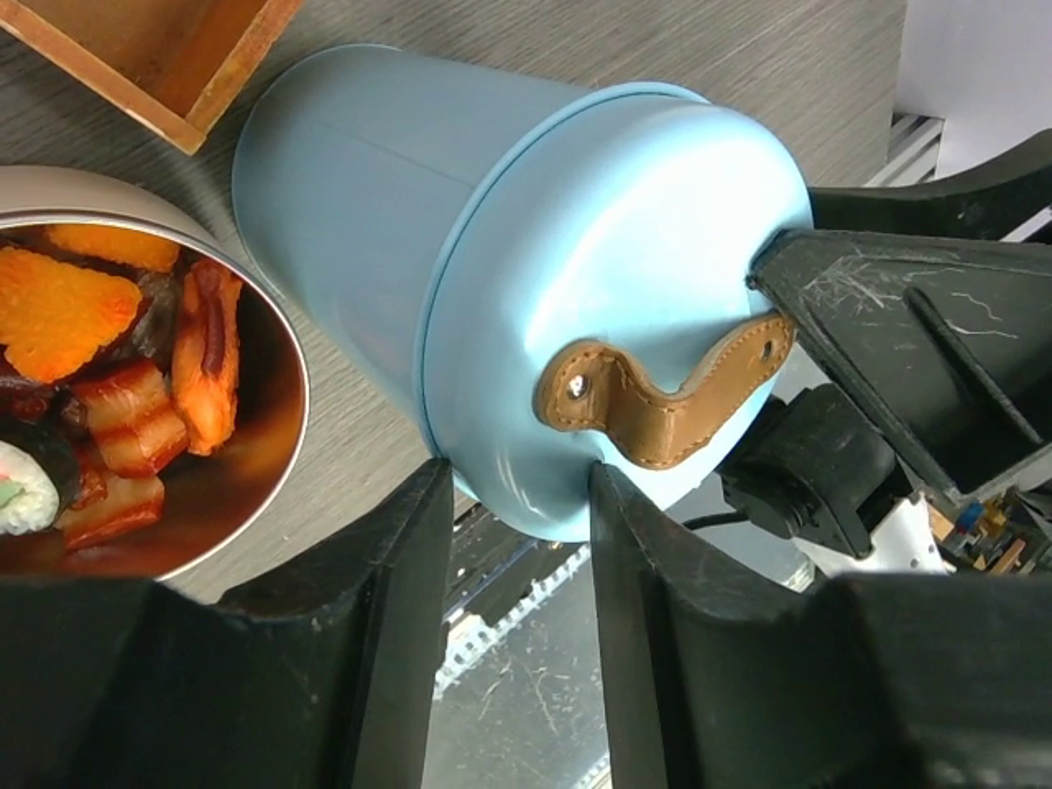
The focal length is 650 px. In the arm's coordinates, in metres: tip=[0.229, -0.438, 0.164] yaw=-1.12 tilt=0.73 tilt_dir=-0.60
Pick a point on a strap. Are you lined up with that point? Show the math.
Strap: pixel (658, 403)
Going straight down, the gripper lands at: (517, 470)
Gap right in the picture ≈ 0.015 m
Gap up in the picture ≈ 0.025 m
Picture right, in the arm's axes = (cos(yaw), sin(yaw)) = (cos(-1.12), sin(-1.12)) = (0.436, -0.900)
Picture up, in the arm's axes = (-sin(yaw), cos(yaw)) = (0.900, 0.436)
Move = gap right × picture right + gap up × picture up = 0.015 × (0.436, -0.900) + 0.025 × (0.900, 0.436) = (0.029, -0.003) m
New position = tip + move = (0.229, -0.438) + (0.029, -0.003) = (0.258, -0.441) m
Length of the move = √(0.029² + (-0.003)²) = 0.029 m
Lined up (within 0.02 m)? 0.029 ≥ 0.02, so no
